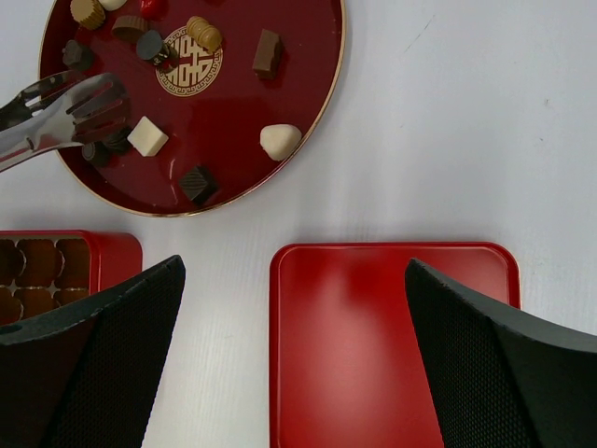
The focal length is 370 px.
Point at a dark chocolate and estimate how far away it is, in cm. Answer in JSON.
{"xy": [198, 184], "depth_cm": 31.2}
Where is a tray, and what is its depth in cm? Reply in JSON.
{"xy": [349, 387], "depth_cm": 28.5}
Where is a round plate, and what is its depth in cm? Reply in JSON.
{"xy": [212, 106], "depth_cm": 33.0}
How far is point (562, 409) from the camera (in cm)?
6.3
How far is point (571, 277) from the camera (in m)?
0.257
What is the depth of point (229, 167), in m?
0.321
